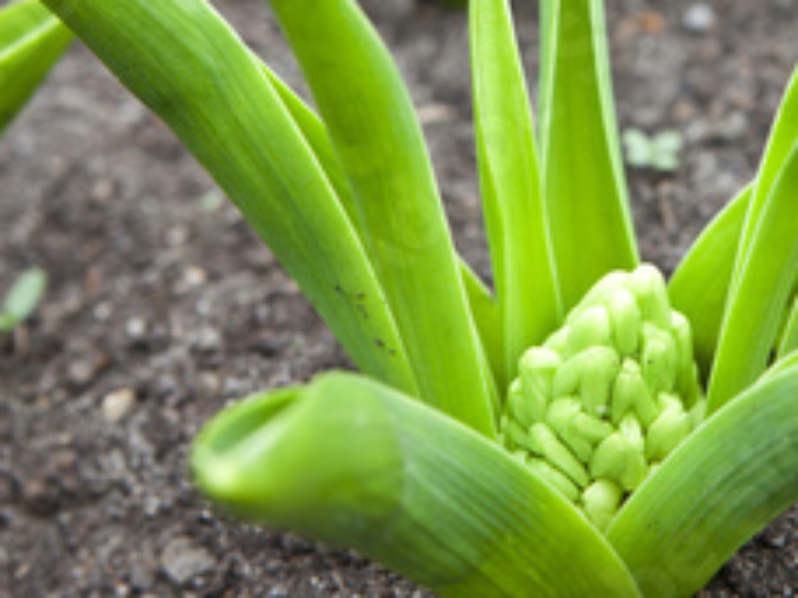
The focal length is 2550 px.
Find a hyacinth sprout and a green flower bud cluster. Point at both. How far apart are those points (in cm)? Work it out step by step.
Hyacinth sprout: at (586, 333), depth ≈ 35.6 cm
Green flower bud cluster: at (607, 393), depth ≈ 35.6 cm
Offset in the image plane ≈ 0.9 cm
Depth offset = 35.6 - 35.6 = 0.0 cm
Distance = √(offset in the image plane² + depth offset²) = √(0.9² + 0.0²) = 0.9 cm
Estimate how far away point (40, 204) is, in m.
0.487
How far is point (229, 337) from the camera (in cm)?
44.4
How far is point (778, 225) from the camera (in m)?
0.352
